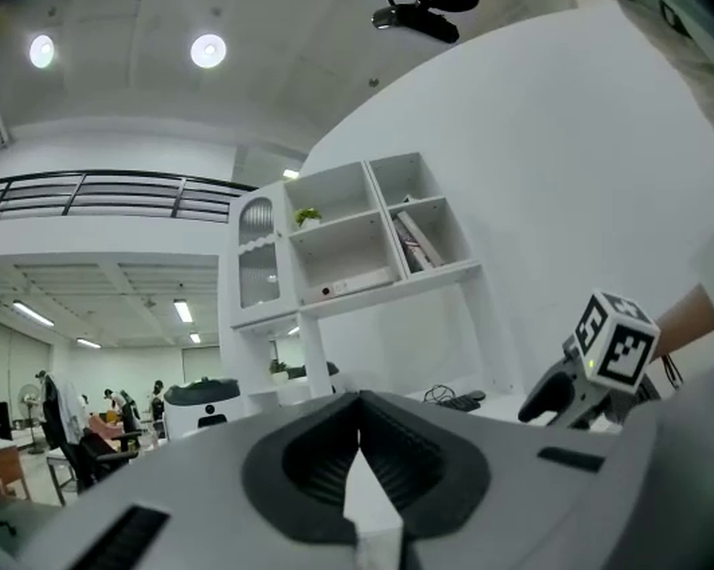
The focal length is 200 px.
1. what is distance of the white shelf at pixel [354, 242] to the camera
0.99 meters.
2. what is distance of the surface at [326, 125] to the camera
4.33 meters.
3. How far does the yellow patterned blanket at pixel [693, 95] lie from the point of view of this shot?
Not in view.
4. How far is the surface at [524, 195] away from the surface at [384, 204]?
0.67 meters.
